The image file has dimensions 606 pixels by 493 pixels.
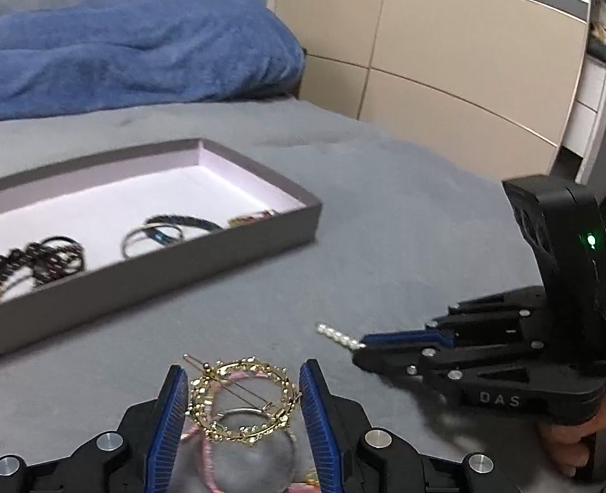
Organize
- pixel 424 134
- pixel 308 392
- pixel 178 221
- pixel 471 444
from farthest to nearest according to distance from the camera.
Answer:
pixel 424 134 → pixel 178 221 → pixel 471 444 → pixel 308 392

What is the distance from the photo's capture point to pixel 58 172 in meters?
0.28

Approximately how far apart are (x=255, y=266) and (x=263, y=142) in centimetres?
38.4

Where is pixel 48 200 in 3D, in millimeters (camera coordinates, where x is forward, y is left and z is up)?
(275, 241, 52)

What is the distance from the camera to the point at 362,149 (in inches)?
26.84

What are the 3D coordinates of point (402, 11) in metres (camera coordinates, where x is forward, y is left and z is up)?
(1.258, -0.476, 1.029)

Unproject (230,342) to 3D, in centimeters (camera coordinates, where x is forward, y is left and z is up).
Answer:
(19.1, 4.0, -5.4)

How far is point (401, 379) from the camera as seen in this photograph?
0.644 feet

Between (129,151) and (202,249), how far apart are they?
7.62 inches

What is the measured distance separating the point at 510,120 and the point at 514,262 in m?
0.96

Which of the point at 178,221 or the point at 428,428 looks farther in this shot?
the point at 178,221

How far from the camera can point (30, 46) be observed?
683 mm

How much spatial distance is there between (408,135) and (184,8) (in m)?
1.01

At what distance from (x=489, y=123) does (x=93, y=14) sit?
4.609 feet

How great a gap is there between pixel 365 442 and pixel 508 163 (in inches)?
52.74

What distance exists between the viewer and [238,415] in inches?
5.90

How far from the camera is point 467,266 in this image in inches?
13.86

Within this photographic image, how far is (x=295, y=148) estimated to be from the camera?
59.0cm

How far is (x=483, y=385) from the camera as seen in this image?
0.14 metres

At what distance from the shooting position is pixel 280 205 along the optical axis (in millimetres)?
336

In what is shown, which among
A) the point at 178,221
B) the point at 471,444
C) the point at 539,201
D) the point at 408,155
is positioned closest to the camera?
the point at 539,201

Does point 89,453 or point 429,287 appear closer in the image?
point 89,453

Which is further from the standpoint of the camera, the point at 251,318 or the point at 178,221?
the point at 178,221
